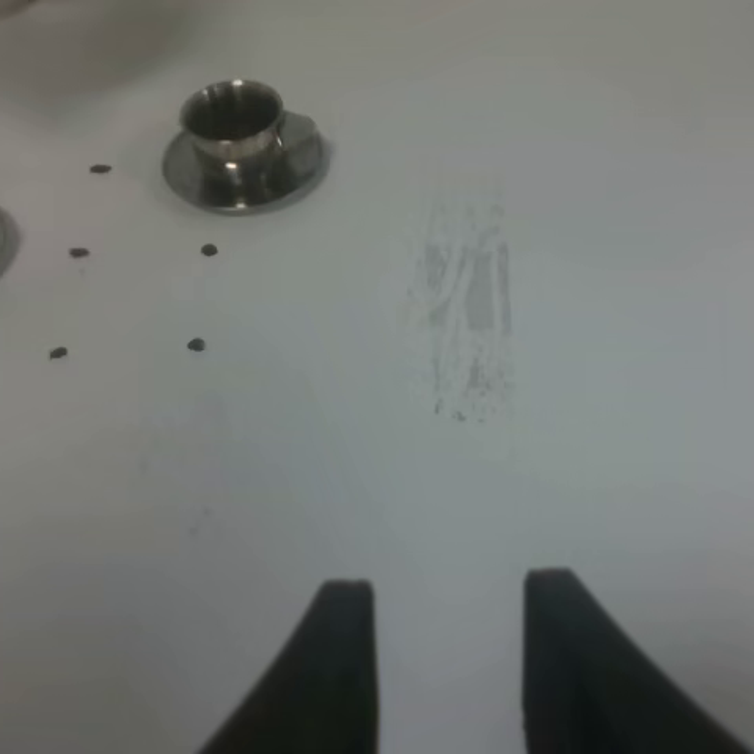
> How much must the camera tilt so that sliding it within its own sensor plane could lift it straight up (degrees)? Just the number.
49
